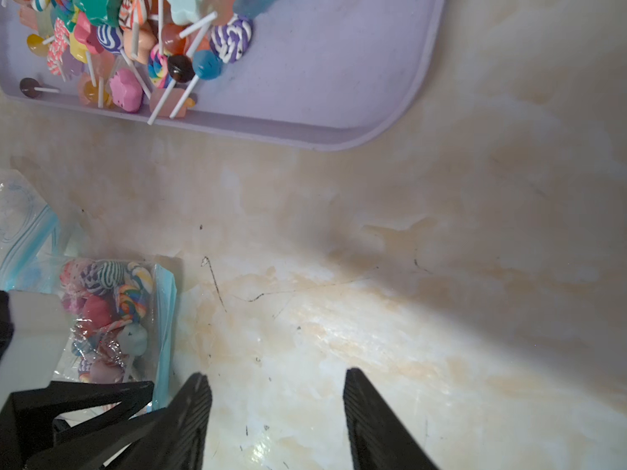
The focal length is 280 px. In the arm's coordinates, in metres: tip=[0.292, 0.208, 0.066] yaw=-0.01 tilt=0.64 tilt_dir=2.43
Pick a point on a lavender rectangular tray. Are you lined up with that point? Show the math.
Lavender rectangular tray: at (323, 82)
Spot straight below the gripper: (334, 328)
Gap right in the image ≈ -0.004 m
Gap up in the image ≈ 0.112 m
Image right, in the arm's axes = (cos(yaw), sin(yaw)) = (cos(-0.01), sin(-0.01)) = (1.000, -0.010)
Image up, in the arm's axes = (-sin(yaw), cos(yaw)) = (0.010, 1.000)
Move = gap right × image right + gap up × image up = -0.004 × (1.000, -0.010) + 0.112 × (0.010, 1.000) = (-0.003, 0.112) m
Goal = tip + move = (0.292, 0.208) + (-0.003, 0.112) = (0.289, 0.320) m
Length of the move = √((-0.003)² + 0.112²) = 0.112 m
Lined up (within 0.02 m)? 0.112 ≥ 0.02, so no
